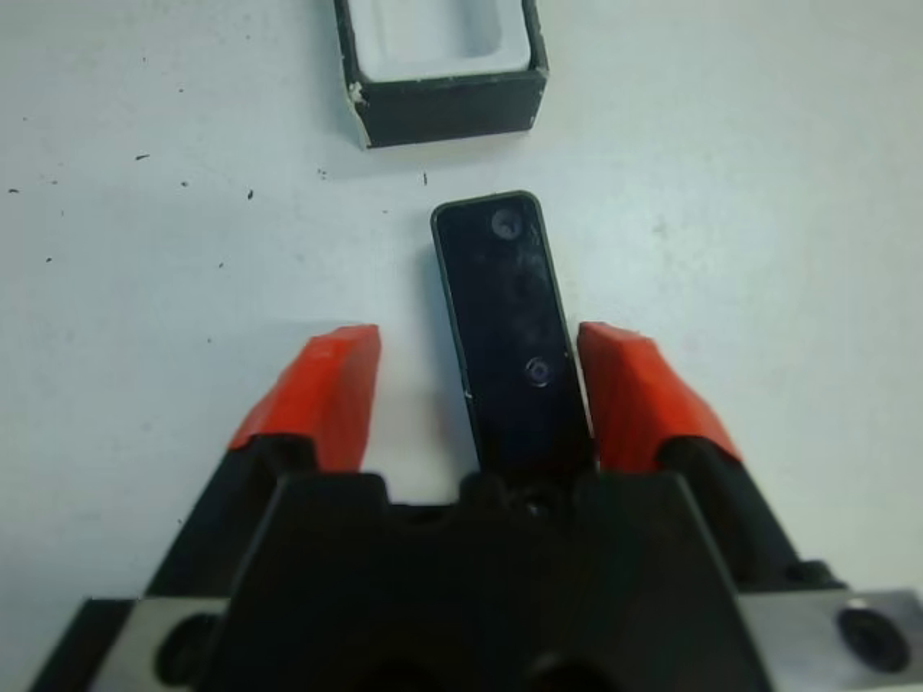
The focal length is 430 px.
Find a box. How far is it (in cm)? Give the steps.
Location: (449, 111)
Opposite edges: (344, 75), (545, 53)
Size in the image = sqrt((545 - 344)^2 + (75 - 53)^2) = 202 px
True size ≈ 4.7 cm
Depth = focal length * true size / size in the image = 430 * 4.7 / 202 = 10.0 cm
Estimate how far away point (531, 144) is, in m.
0.120
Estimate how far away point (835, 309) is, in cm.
12.6
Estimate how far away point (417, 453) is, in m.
0.112
